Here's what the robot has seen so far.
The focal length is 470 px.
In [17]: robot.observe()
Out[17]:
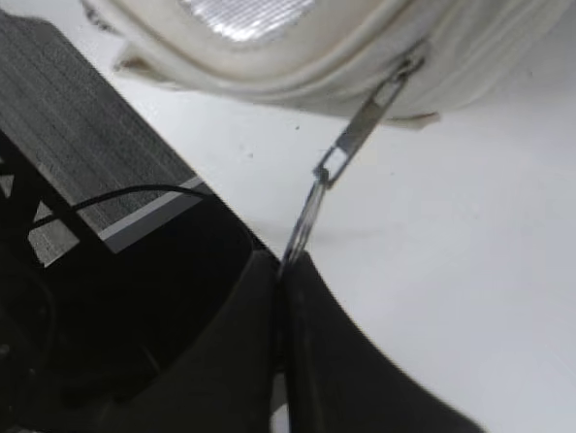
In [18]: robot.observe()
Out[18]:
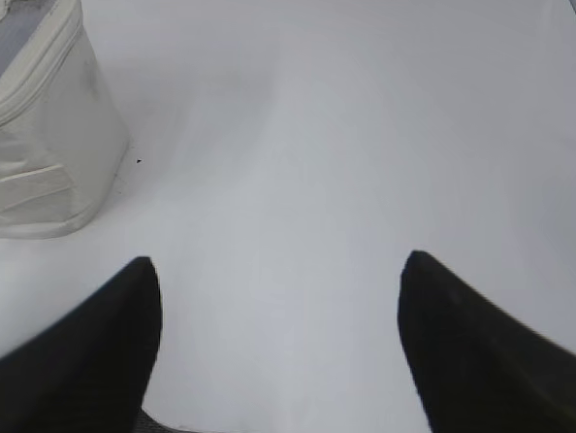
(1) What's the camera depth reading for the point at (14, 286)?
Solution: 381 millimetres
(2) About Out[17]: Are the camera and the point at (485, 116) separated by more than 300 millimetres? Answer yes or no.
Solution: no
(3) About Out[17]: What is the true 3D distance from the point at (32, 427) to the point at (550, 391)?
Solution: 340 millimetres
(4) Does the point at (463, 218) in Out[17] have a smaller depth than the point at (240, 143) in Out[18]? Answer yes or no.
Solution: yes
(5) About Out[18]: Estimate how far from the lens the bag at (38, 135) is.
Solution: 322 millimetres
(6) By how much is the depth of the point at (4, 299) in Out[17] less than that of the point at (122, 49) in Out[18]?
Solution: 160 millimetres
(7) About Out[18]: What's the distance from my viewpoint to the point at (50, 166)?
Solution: 348 millimetres
